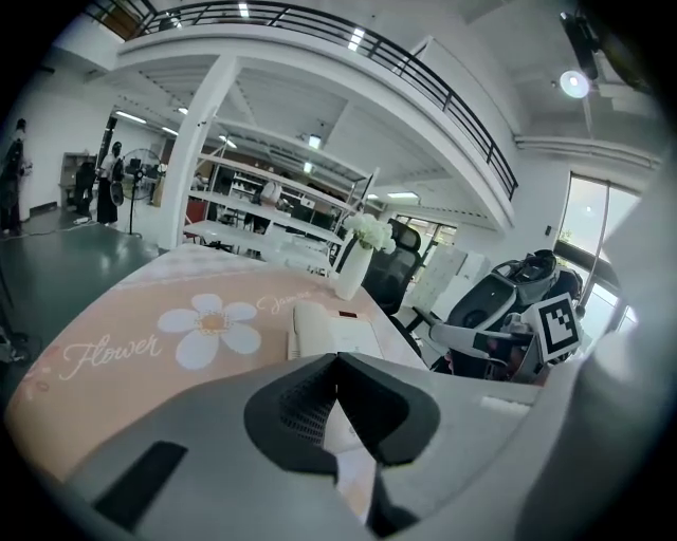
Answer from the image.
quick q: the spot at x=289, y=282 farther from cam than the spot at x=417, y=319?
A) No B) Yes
A)
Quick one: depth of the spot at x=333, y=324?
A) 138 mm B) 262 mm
B)
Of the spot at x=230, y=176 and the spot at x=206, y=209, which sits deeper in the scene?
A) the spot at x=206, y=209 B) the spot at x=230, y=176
B)
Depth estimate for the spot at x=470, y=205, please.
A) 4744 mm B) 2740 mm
B)
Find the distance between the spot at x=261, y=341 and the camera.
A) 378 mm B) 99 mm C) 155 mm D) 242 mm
D)
